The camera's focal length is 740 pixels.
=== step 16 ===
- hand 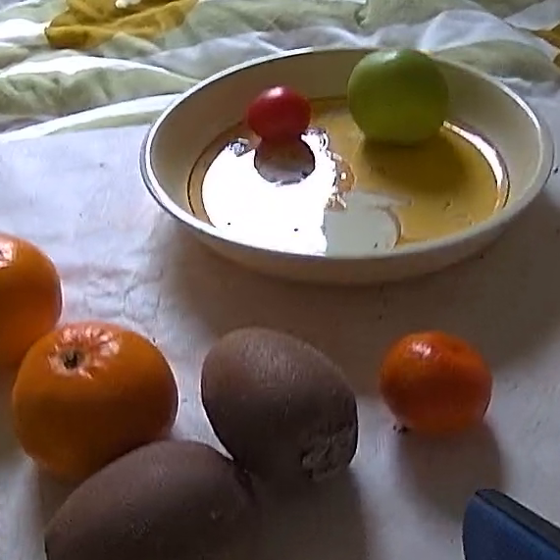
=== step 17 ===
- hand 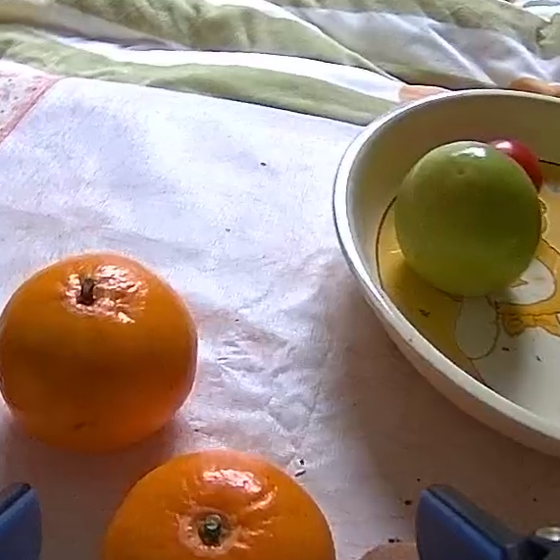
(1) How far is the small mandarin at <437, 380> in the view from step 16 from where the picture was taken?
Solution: 23.2 centimeters.
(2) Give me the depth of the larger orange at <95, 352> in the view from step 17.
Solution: Around 19.5 centimeters.
